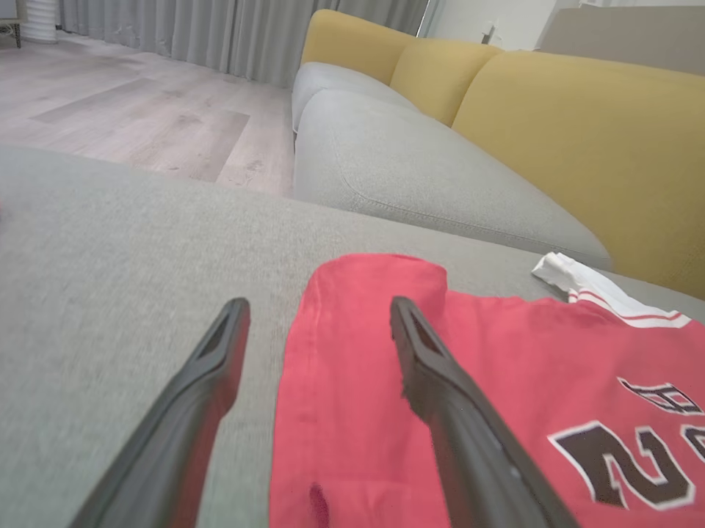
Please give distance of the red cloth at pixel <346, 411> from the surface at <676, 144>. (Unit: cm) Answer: ~84.9 cm
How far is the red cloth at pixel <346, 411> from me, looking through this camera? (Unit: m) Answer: ~0.153 m
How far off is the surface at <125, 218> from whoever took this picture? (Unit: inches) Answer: ~9.4 in
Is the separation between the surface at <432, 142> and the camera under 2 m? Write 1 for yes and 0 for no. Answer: 1
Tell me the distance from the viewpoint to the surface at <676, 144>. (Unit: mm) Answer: ~693 mm
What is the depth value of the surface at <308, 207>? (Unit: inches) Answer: ~14.4 in
